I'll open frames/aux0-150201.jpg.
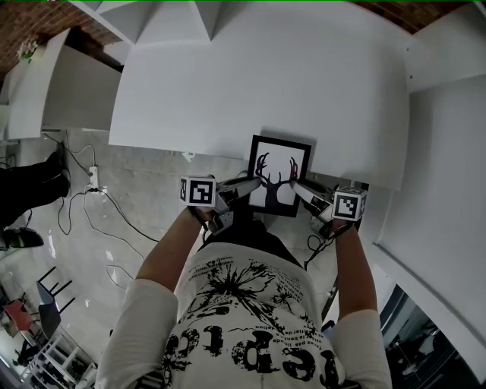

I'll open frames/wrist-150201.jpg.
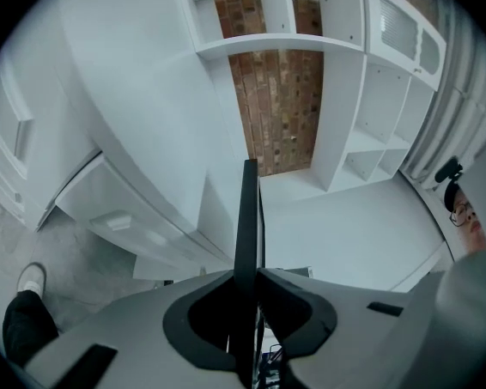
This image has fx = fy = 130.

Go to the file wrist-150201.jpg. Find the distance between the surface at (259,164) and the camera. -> 0.910 metres.
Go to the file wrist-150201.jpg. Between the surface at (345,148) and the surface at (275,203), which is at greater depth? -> The surface at (275,203).
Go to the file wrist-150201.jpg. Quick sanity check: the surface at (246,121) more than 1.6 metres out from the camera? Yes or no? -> No.
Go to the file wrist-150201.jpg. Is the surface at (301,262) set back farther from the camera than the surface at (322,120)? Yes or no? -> Yes.
